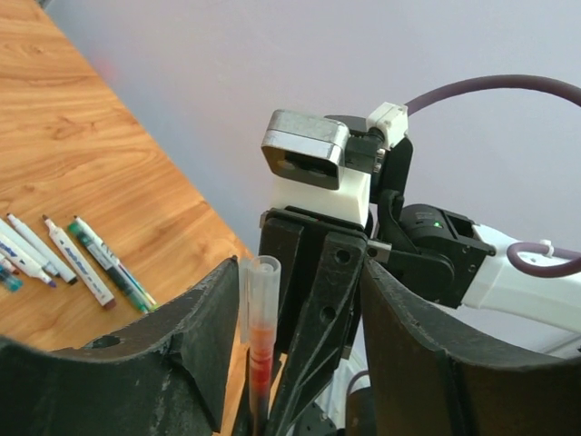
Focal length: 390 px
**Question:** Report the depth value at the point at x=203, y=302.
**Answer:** Approximately 0.100 metres.

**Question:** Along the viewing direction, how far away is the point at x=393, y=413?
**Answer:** Estimated at 0.086 metres.

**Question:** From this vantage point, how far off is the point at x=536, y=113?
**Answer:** The point at x=536, y=113 sits about 0.561 metres away.

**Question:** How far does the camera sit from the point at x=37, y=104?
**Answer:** I'd estimate 0.479 metres.

